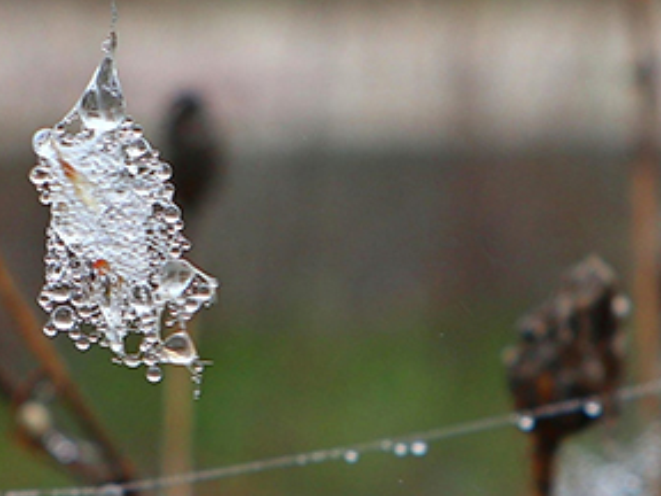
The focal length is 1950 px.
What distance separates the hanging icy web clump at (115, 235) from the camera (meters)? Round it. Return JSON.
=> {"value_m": 0.18}
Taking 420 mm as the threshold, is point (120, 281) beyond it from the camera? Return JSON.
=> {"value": false}
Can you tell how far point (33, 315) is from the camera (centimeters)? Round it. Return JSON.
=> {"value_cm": 18}
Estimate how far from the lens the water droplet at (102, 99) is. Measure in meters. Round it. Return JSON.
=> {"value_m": 0.17}
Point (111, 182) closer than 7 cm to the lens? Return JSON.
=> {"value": false}
